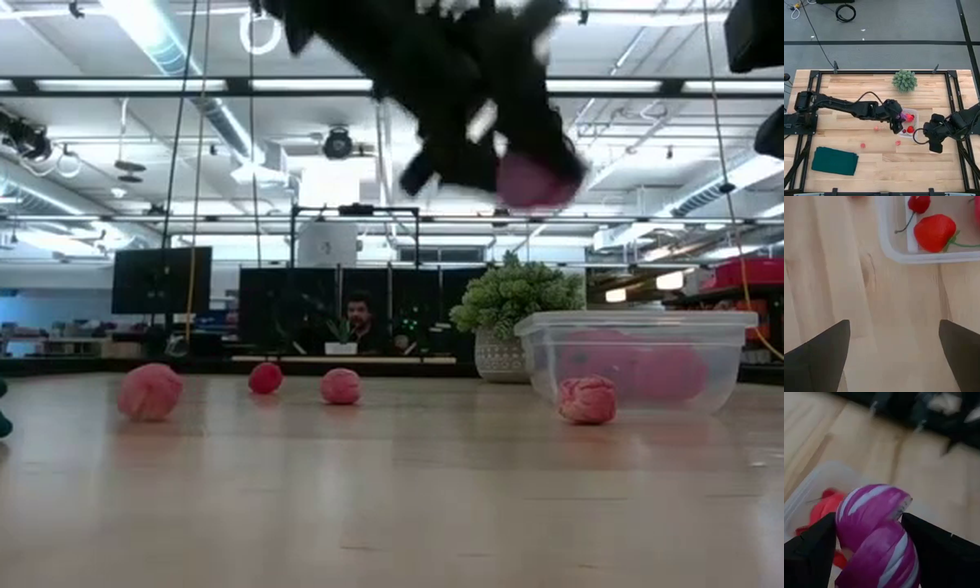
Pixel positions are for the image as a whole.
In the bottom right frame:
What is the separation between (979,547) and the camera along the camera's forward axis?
0.234 feet

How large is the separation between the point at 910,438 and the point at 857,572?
14.26 inches

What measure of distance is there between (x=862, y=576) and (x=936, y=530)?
0.039 m

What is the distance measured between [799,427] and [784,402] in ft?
0.276

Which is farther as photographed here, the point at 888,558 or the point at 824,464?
the point at 824,464

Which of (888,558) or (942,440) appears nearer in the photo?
(888,558)

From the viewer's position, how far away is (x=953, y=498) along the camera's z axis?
0.344 m

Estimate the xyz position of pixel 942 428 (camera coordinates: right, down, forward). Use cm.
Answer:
(12.9, -13.4, 41.2)

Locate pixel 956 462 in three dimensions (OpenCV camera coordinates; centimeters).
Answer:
(15.4, -5.8, 40.2)

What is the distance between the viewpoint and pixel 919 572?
3.36 inches

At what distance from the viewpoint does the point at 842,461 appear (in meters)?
0.309

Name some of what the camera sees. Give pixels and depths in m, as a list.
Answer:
- purple-striped ball [877, 536]: 0.079 m

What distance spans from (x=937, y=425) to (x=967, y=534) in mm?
237

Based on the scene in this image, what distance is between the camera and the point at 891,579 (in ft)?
0.246

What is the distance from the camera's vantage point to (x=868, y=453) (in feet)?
1.113

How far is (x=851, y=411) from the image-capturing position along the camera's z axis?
0.391 meters

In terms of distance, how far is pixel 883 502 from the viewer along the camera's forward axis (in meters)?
0.090

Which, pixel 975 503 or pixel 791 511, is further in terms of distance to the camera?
pixel 975 503
